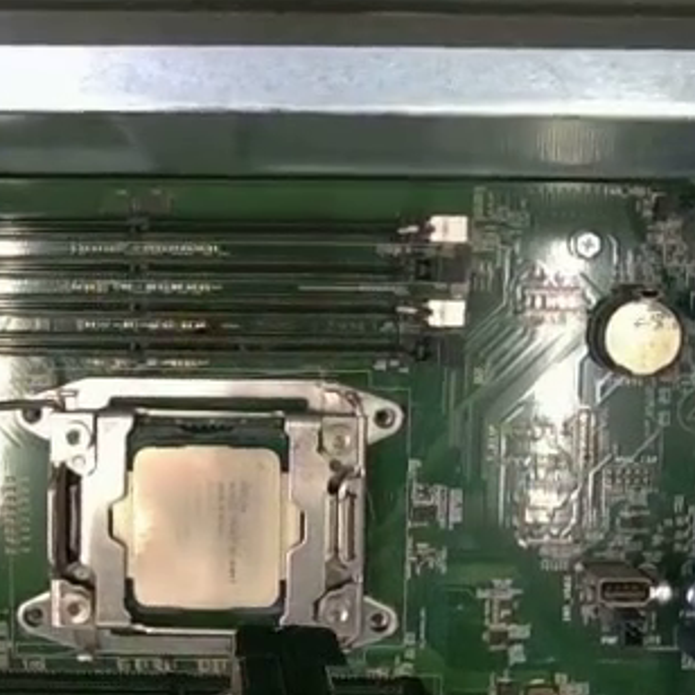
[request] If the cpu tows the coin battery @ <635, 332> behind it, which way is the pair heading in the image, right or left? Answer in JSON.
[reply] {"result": "left"}
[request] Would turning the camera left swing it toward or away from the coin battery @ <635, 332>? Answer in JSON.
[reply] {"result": "away from"}
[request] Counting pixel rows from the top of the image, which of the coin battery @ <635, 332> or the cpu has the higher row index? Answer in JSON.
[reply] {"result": "the cpu"}
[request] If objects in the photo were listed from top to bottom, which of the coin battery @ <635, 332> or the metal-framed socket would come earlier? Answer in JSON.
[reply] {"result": "the coin battery"}
